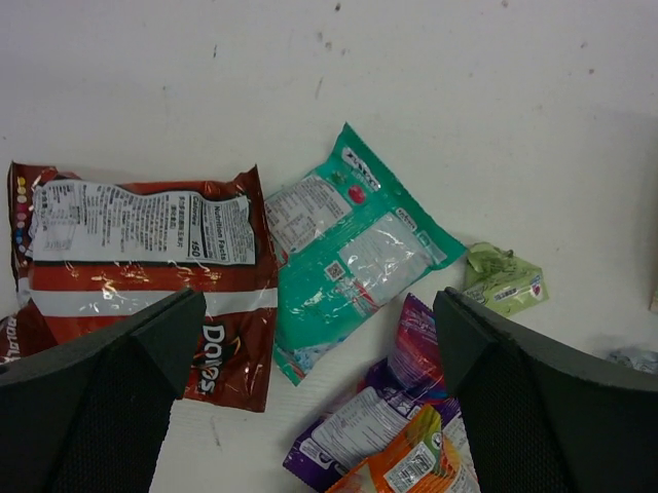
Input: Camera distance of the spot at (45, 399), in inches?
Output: Depth: 2.7 inches.
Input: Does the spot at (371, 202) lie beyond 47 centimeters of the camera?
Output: No
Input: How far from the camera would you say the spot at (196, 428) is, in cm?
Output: Around 30.8 centimeters.
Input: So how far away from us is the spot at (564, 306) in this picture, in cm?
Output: That's 36.8 centimeters.
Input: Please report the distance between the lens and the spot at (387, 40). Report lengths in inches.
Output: About 14.2 inches.
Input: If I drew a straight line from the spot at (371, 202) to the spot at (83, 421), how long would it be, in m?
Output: It's about 0.255 meters.
